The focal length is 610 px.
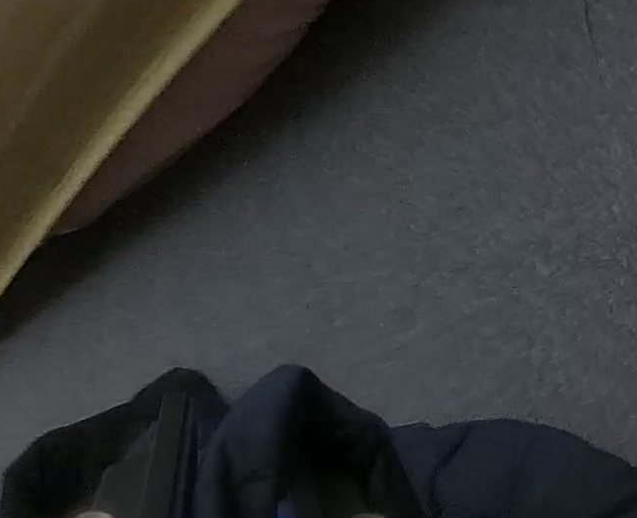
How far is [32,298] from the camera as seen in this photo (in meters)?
0.581

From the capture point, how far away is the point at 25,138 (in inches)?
16.70

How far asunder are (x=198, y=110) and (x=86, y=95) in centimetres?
10.3

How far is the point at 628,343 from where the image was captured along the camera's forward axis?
22.3 centimetres

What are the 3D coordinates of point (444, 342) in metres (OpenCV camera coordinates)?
(0.060, 0.039, 0.279)

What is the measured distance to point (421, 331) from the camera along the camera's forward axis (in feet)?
0.954

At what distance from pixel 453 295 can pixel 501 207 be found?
0.051 m

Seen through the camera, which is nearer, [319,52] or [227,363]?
[227,363]

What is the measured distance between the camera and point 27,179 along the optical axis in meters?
0.452

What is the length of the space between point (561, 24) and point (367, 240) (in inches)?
6.90

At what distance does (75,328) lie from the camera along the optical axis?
0.495m

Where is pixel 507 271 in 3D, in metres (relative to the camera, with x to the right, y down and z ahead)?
(0.089, 0.006, 0.276)

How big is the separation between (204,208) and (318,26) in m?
0.183

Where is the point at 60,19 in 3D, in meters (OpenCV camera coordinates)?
(-0.170, -0.164, 0.361)

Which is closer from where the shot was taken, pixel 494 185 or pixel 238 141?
pixel 494 185

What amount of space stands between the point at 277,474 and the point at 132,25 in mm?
357

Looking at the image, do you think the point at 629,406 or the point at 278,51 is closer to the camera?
the point at 629,406

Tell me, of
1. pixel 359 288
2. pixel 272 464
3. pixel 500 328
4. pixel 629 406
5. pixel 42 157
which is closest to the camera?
pixel 272 464

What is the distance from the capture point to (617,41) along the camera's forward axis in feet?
0.949

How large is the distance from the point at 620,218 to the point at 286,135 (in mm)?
258

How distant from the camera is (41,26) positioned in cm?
36.1

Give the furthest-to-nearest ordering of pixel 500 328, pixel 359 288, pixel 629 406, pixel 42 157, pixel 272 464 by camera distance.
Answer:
pixel 42 157 → pixel 359 288 → pixel 500 328 → pixel 629 406 → pixel 272 464

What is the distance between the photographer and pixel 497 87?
332mm
